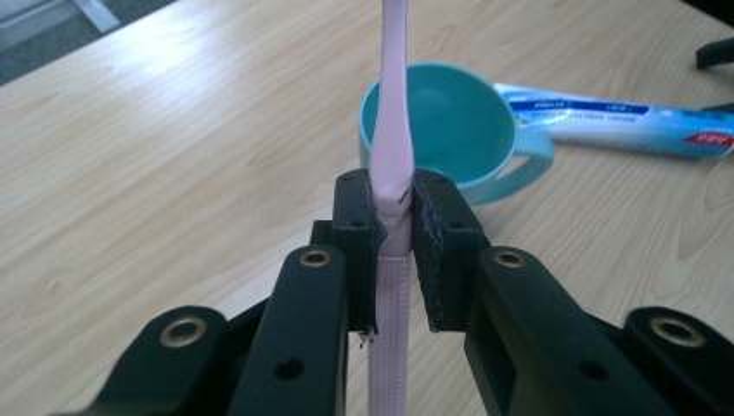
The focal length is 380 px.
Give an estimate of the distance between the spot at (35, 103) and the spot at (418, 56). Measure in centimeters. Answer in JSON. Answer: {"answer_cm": 34.3}
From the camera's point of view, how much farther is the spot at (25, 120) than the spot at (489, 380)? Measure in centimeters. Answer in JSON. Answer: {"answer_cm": 24.0}
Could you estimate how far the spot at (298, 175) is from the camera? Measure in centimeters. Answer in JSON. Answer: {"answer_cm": 30.2}
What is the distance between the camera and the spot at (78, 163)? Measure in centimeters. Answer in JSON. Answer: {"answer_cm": 29.8}
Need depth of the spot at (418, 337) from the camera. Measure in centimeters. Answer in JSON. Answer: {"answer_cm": 25.4}
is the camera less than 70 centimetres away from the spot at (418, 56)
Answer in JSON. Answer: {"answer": true}
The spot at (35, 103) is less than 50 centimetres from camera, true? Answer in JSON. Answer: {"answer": true}
